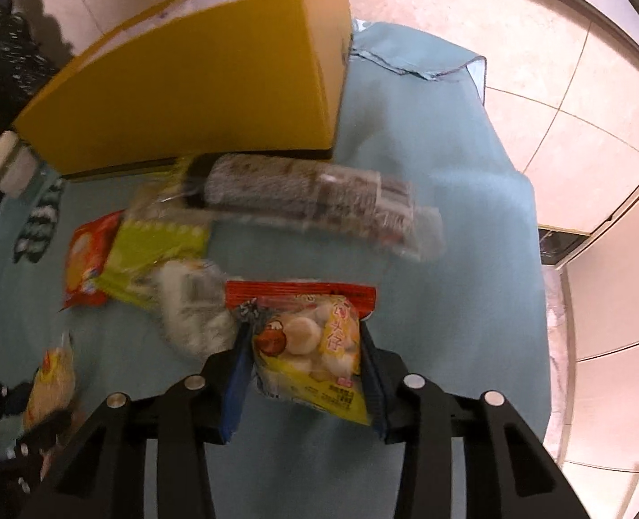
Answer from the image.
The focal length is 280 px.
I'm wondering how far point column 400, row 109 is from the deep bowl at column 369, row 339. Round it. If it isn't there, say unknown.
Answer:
unknown
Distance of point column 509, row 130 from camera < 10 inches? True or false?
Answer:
False
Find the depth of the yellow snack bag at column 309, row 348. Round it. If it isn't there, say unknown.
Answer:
The depth of the yellow snack bag at column 309, row 348 is 4 inches.
